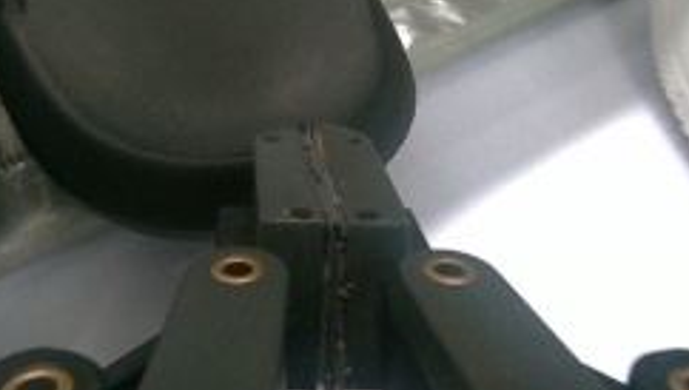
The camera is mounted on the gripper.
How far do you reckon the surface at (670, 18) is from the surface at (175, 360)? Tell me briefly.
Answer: The surface at (670, 18) and the surface at (175, 360) sit about 175 millimeters from each other.
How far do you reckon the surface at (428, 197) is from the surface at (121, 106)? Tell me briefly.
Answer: The surface at (428, 197) and the surface at (121, 106) sit about 80 millimeters from each other.
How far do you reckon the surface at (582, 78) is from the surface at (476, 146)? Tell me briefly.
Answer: The surface at (582, 78) and the surface at (476, 146) sit about 46 millimeters from each other.
